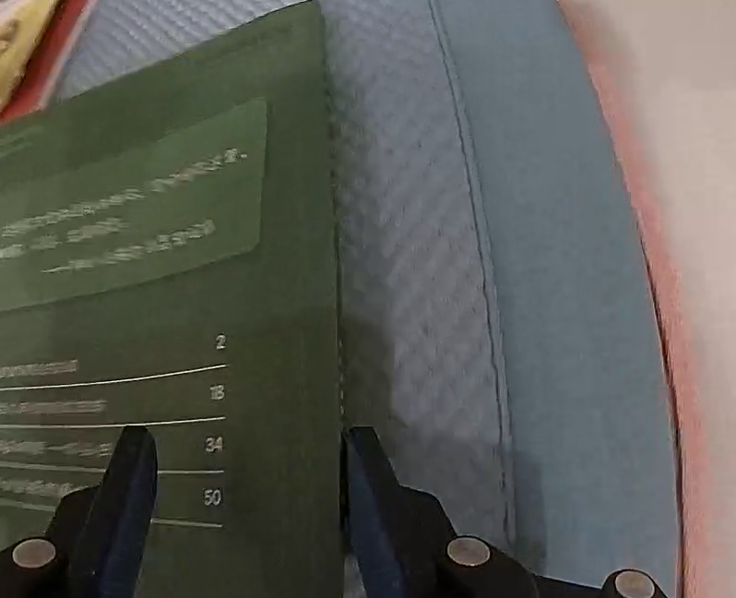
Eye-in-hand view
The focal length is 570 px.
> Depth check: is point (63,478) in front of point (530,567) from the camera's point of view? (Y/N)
N
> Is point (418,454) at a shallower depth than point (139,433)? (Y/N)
N
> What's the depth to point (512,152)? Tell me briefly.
0.146m or so.
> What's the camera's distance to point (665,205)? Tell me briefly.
Around 0.135m.
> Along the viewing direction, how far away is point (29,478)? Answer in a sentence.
It's about 0.149m away.
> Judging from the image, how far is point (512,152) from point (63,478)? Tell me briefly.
Roughly 0.158m in a straight line.
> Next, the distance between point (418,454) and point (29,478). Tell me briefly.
Close to 0.119m.
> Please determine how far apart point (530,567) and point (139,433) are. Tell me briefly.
0.092m or so.
